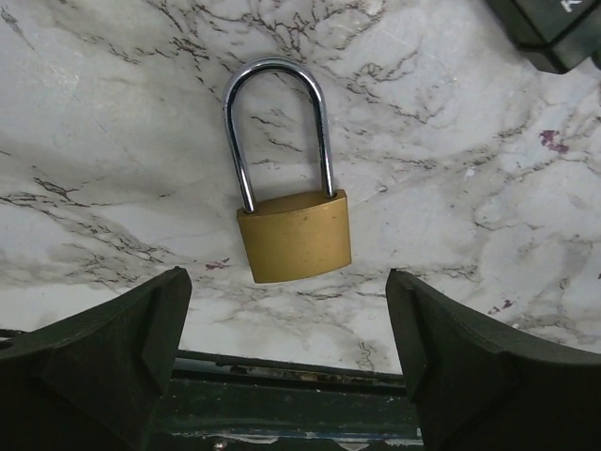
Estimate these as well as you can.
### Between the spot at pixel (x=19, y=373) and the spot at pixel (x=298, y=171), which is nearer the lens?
That's the spot at pixel (x=19, y=373).

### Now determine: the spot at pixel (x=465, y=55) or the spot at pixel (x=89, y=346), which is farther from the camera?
The spot at pixel (x=465, y=55) is further.

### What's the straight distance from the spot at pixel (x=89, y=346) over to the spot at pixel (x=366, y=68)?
I'd say 15.2 cm.

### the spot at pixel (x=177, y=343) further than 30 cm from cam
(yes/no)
no

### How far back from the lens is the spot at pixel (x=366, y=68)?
I'd estimate 16.6 cm.

